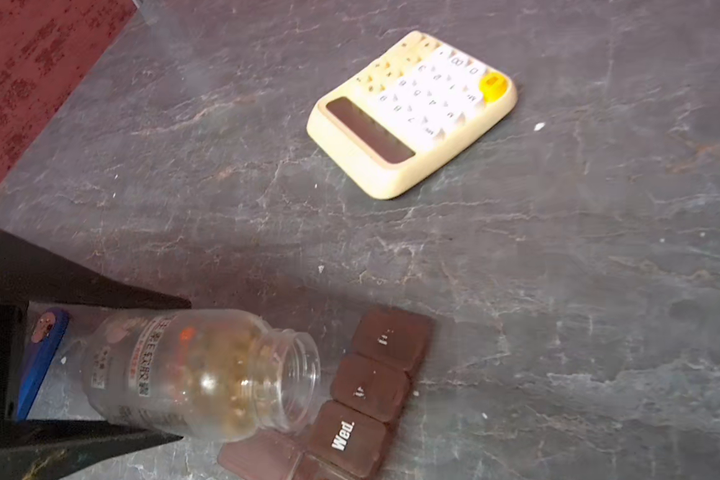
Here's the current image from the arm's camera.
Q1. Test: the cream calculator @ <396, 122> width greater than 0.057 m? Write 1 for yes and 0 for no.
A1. 1

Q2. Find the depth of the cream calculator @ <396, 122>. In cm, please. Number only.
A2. 32.1

